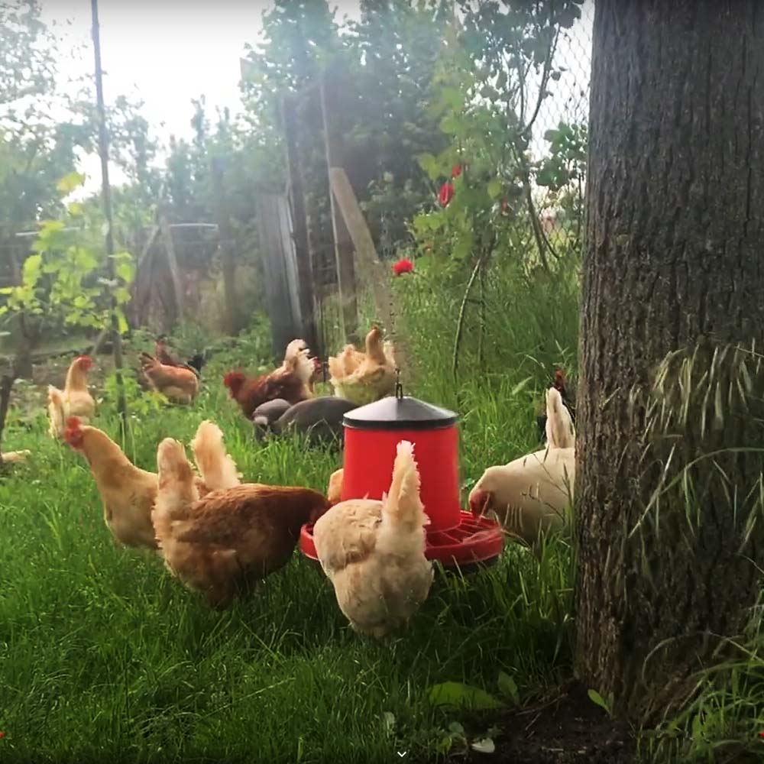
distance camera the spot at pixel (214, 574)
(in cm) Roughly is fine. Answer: 263 centimetres
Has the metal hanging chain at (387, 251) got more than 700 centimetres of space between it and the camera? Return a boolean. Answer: false
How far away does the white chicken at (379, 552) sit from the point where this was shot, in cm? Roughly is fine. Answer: 237 centimetres
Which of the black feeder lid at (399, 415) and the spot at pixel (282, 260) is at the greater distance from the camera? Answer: the spot at pixel (282, 260)
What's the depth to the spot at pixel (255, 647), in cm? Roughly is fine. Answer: 251 centimetres
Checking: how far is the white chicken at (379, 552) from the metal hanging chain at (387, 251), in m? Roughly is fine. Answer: 0.98 metres
